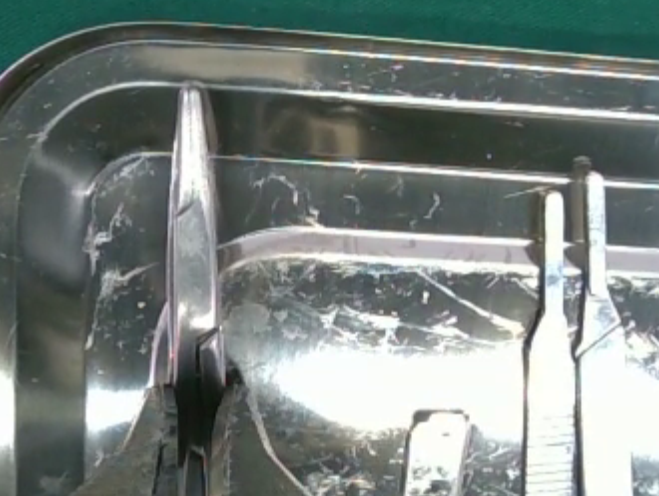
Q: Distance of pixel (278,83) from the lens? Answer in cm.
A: It's about 13.9 centimetres away.
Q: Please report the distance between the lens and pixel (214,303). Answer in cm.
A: Estimated at 13.9 centimetres.
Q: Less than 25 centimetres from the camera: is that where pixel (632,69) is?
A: Yes.
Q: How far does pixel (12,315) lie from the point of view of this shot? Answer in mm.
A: Maybe 140 millimetres.
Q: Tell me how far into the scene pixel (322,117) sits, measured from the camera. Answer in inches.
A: I'd say 5.6 inches.
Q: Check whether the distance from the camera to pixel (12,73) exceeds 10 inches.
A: No.
